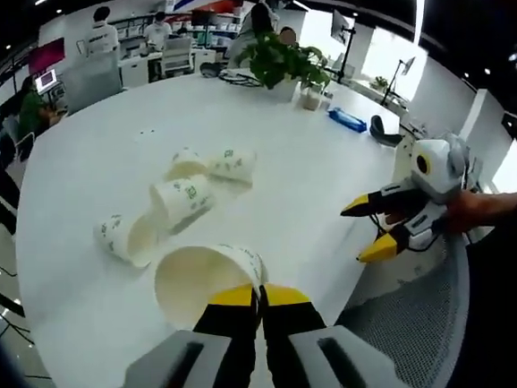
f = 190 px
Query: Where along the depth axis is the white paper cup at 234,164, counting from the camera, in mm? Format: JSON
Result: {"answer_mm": 330}
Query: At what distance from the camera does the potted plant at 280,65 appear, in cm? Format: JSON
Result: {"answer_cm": 60.5}
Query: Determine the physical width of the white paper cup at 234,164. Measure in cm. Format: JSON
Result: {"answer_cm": 5.6}
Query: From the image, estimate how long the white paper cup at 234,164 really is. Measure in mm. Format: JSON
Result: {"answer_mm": 80}
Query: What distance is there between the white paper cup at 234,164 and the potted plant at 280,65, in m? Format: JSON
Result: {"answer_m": 0.544}
